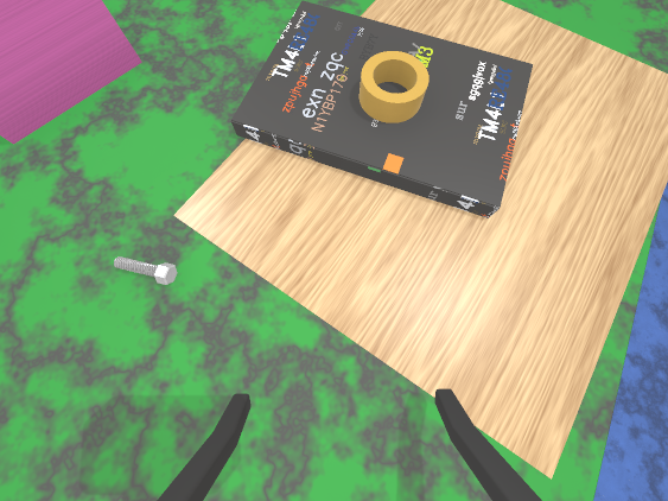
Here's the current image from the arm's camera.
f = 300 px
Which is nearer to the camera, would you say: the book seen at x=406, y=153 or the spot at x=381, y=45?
The book seen at x=406, y=153.

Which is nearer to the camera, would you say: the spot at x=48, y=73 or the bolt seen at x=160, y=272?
The bolt seen at x=160, y=272.

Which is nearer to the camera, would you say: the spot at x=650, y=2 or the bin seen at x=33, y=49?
The bin seen at x=33, y=49.

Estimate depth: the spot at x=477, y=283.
20.5 cm.

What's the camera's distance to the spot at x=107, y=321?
19.6 cm.

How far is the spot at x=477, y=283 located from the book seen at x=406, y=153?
10.5 cm.

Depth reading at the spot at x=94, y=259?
21.0 cm.

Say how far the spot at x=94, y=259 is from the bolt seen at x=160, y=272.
5.8 cm.

